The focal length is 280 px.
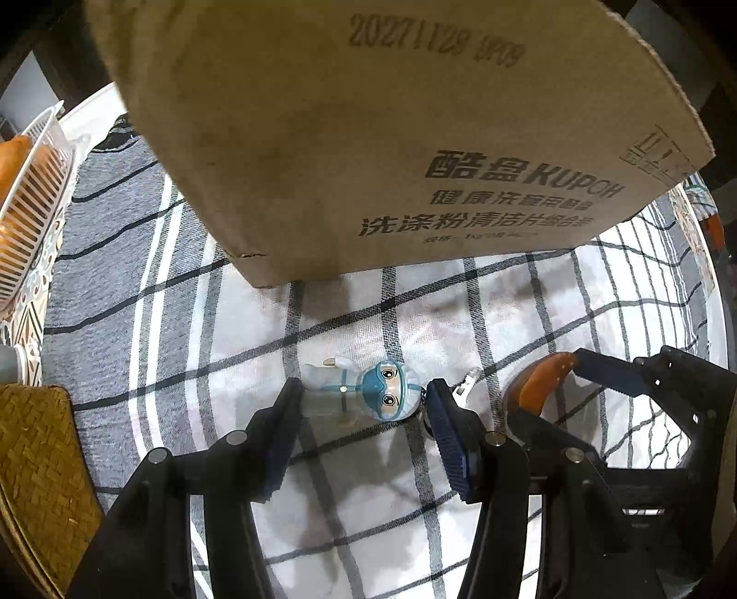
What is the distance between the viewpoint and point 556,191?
0.277ft

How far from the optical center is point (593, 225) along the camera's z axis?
0.405 ft

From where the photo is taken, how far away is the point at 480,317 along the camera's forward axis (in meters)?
0.155

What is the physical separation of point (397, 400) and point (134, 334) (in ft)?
0.509

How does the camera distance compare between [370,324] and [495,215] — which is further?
[370,324]

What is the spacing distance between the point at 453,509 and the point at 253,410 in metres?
0.125

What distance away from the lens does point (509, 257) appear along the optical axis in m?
0.167

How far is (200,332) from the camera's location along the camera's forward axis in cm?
13.6

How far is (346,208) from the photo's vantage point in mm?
83

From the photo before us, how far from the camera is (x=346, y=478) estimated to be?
12.8 cm

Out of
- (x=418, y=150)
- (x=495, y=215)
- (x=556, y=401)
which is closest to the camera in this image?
(x=418, y=150)

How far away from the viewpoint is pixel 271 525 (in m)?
0.117

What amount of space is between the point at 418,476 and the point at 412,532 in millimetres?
38

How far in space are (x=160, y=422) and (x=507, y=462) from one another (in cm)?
16.8

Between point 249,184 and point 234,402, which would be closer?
point 249,184

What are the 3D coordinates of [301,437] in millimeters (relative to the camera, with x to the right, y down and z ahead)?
(-32, 63, 131)

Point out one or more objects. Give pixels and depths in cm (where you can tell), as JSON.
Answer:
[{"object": "checked cloth", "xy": [368, 314], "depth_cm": 14.8}, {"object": "white slatted basket", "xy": [32, 207]}, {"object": "small blue-and-white figurine keychain", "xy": [368, 392], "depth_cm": 10.8}, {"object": "woven straw mat", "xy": [36, 460]}, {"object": "large printed cardboard box", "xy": [368, 138], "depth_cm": 5.5}]

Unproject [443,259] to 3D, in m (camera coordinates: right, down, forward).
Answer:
(0.045, -0.031, 0.156)
